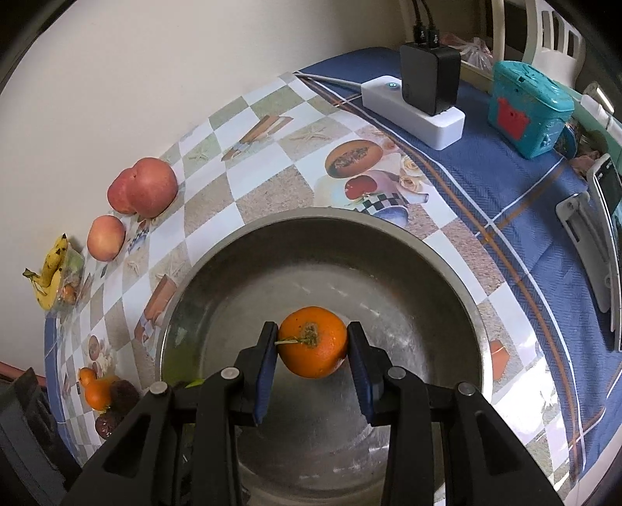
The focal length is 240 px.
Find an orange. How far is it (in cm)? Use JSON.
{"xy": [314, 350], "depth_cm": 10.6}
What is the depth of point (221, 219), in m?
0.218
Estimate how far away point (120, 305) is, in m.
0.242
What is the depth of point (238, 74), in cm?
29.6
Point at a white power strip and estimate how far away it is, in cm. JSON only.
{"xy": [439, 130], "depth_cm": 16.6}
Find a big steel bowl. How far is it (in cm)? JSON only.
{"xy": [314, 450], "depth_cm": 13.4}
